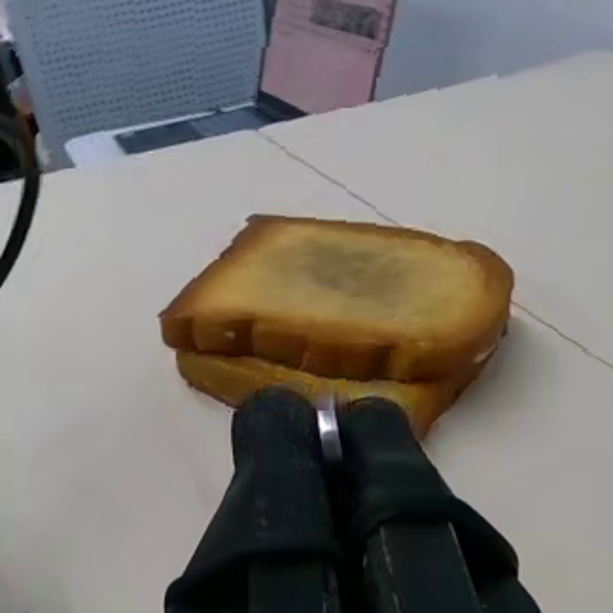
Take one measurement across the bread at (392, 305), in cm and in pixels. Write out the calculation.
Physical span ≈ 13.6 cm
Endpoints: (190, 283), (505, 318)
Span in pixels = sqrt((505 - 190)^2 + (318 - 283)^2) = 317 px
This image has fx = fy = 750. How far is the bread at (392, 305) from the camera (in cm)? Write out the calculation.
Distance = focal length * physical span / span in pixels = 750 * 13.6 / 317 = 32.2 cm
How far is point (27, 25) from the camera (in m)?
1.292
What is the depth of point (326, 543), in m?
0.065
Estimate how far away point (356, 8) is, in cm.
94.1
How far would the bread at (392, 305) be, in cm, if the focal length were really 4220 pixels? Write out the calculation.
Distance = focal length * physical span / span in pixels = 4220 * 13.6 / 317 = 181.0 cm
